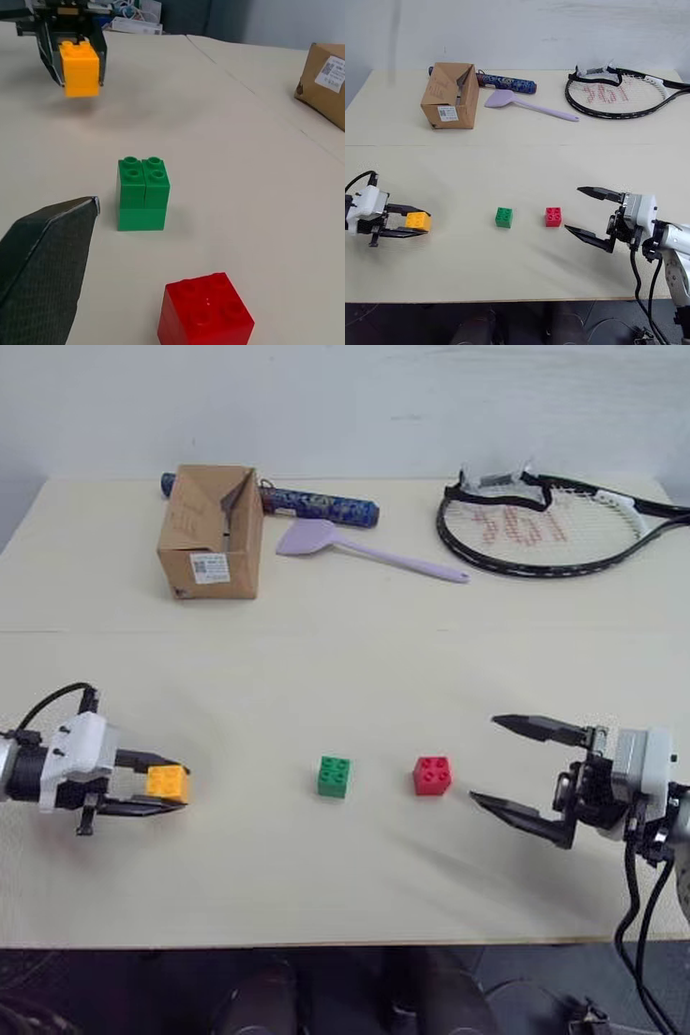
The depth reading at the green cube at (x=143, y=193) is 239 millimetres.
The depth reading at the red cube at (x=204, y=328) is 150 millimetres.
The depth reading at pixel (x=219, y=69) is 610 millimetres.
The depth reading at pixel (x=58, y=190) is 277 millimetres.
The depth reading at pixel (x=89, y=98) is 415 millimetres.
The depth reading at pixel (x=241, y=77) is 593 millimetres.
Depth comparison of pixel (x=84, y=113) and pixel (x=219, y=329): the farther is pixel (x=84, y=113).
